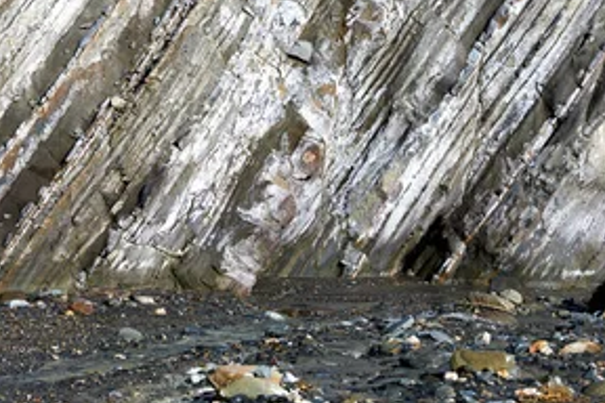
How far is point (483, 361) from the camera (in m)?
7.492
